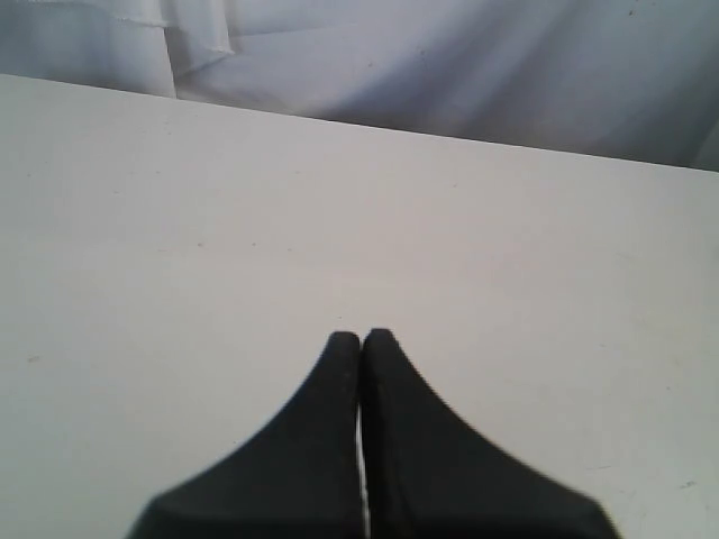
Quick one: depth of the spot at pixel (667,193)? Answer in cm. ~60.9 cm.
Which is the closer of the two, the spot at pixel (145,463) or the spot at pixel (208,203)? The spot at pixel (145,463).
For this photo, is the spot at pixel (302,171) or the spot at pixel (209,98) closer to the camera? The spot at pixel (302,171).
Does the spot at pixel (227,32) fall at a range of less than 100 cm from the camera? Yes.
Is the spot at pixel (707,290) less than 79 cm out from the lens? Yes.
